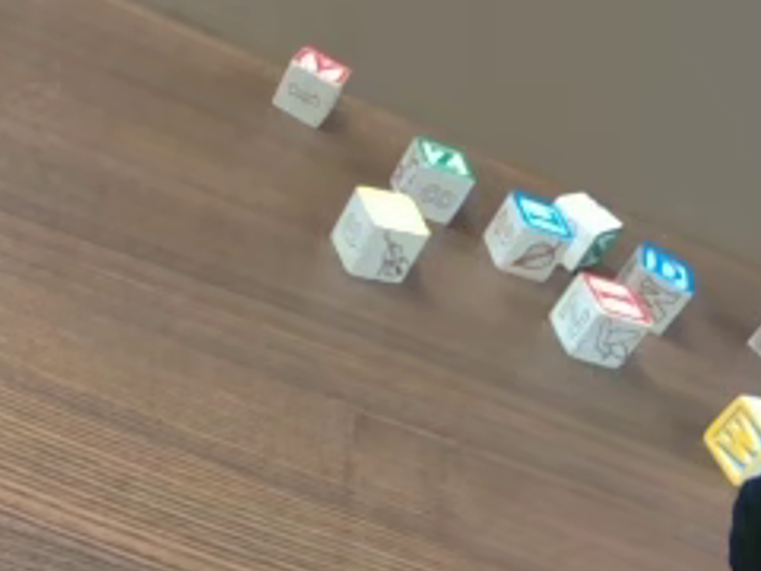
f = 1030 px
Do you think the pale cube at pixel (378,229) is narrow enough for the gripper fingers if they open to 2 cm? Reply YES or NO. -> NO.
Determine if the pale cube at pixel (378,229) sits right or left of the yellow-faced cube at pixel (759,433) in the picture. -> Left.
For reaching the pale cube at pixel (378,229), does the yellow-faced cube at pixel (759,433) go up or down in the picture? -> Up.
